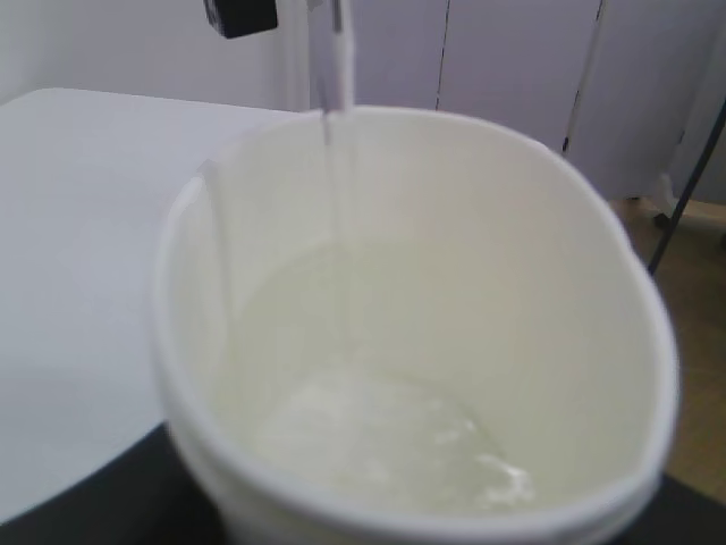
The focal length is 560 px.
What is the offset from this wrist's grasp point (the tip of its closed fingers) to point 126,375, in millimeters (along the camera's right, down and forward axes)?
(-126, 32, 173)

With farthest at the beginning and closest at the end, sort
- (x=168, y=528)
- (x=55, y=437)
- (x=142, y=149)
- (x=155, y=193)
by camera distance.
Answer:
(x=142, y=149) → (x=155, y=193) → (x=55, y=437) → (x=168, y=528)

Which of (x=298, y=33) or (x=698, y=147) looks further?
(x=698, y=147)

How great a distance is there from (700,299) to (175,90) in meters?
1.614

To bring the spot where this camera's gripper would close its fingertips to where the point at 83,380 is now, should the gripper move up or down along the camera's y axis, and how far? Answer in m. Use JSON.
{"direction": "down", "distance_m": 0.033}

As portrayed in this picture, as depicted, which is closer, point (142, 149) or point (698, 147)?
point (142, 149)

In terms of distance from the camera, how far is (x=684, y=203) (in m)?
0.418

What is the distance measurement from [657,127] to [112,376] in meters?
2.020

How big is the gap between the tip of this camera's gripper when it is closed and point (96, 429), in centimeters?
19.9

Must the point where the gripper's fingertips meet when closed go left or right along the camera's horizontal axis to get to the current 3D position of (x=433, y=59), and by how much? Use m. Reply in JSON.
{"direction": "right", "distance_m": 0.219}

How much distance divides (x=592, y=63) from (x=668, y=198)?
2.033 feet

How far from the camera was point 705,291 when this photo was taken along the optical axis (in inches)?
69.32

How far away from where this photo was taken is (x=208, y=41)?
39.93 inches

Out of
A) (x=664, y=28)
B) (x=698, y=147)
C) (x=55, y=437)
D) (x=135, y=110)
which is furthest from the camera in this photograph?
(x=698, y=147)

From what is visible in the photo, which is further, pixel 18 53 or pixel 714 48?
pixel 714 48

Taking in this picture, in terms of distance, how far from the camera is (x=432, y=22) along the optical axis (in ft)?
5.534

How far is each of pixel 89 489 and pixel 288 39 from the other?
57.24 inches

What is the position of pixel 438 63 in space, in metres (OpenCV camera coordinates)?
(0.236, -0.598, 1.755)

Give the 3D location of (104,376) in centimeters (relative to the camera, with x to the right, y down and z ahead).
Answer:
(-13.4, 6.4, 29.2)

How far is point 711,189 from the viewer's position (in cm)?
218.0

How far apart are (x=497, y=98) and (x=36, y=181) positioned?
1.589 metres

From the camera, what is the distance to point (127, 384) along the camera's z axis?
28.9cm

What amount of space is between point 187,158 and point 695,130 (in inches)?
77.69

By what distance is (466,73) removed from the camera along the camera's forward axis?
1772mm

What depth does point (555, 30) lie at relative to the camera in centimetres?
169.1

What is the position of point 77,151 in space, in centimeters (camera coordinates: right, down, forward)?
(-26.2, -9.4, 51.6)

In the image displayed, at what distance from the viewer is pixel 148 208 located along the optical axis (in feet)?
1.433
